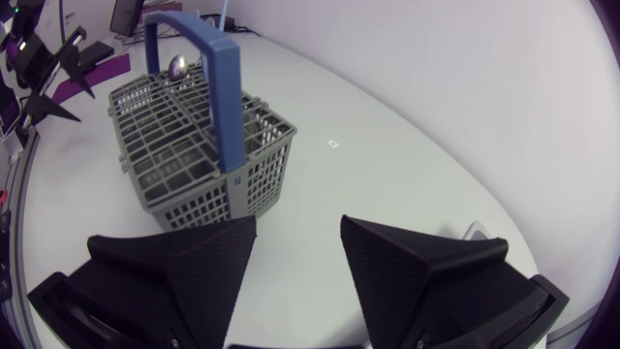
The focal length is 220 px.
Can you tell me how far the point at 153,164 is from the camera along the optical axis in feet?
0.471

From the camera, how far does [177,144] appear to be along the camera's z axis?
0.162 m

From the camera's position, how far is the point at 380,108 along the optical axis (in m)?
0.536

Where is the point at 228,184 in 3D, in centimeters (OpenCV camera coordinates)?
(-5.4, 1.6, 15.7)

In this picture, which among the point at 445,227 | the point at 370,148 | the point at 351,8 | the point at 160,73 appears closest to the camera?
the point at 160,73

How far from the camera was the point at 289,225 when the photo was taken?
0.871ft

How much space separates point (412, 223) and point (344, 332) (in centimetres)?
19.1

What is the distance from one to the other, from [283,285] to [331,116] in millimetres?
347

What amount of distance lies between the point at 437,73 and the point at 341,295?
1.650 feet

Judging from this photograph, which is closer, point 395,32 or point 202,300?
point 202,300

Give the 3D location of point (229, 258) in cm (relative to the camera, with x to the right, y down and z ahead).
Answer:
(-3.0, 4.0, 8.3)

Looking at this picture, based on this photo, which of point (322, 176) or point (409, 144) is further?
point (409, 144)

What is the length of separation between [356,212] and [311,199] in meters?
0.066

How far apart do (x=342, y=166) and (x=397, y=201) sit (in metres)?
0.108

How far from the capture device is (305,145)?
0.375 meters

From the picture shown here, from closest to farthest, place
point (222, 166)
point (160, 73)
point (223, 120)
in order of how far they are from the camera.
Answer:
1. point (223, 120)
2. point (222, 166)
3. point (160, 73)

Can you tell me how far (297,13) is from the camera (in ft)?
2.138

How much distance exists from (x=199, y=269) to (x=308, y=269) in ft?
0.636

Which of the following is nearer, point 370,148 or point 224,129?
point 224,129

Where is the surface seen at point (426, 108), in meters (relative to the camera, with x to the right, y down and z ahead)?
(0.317, -0.140, 0.480)

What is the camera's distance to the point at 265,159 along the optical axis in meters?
0.185

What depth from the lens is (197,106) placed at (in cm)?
20.2

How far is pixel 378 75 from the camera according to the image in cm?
54.7
